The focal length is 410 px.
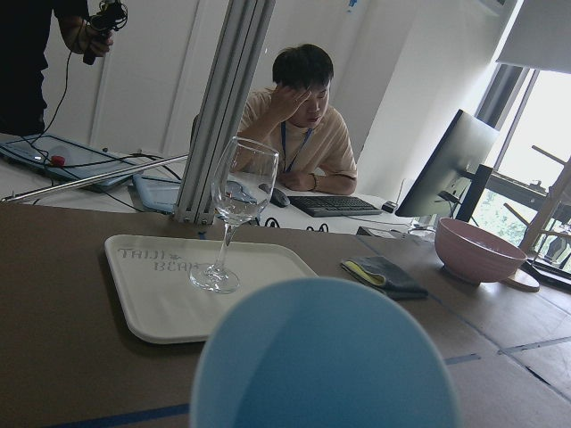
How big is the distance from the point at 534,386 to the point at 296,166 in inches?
48.08

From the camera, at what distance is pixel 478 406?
501mm

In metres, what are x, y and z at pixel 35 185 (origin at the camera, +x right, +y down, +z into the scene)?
(-0.537, -0.065, 0.887)

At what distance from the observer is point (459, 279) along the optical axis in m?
0.92

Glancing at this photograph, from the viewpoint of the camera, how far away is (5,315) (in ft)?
1.28

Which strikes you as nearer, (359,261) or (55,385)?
(55,385)

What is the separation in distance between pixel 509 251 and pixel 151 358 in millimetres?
890

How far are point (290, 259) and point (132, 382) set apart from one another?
0.39 meters

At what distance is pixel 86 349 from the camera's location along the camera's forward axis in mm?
386

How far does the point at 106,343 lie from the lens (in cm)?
40.1

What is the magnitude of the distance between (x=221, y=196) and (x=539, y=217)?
3.122 feet

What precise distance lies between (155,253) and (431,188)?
2.825ft

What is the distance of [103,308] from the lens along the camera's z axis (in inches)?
17.55

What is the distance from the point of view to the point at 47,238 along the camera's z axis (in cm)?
53.5

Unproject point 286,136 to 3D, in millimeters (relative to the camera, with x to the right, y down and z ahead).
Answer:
(3, -309, 1609)

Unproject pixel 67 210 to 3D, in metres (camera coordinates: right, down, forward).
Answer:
(-0.327, -0.008, 0.621)

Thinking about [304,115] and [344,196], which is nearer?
[304,115]

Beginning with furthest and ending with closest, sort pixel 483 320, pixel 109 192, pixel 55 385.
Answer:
pixel 109 192 > pixel 483 320 > pixel 55 385

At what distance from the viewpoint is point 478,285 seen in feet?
3.03

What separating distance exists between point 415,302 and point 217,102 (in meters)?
0.48

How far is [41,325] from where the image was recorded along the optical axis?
1.294 ft

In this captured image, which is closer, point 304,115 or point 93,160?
point 93,160

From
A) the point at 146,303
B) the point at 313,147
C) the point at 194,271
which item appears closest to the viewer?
the point at 146,303
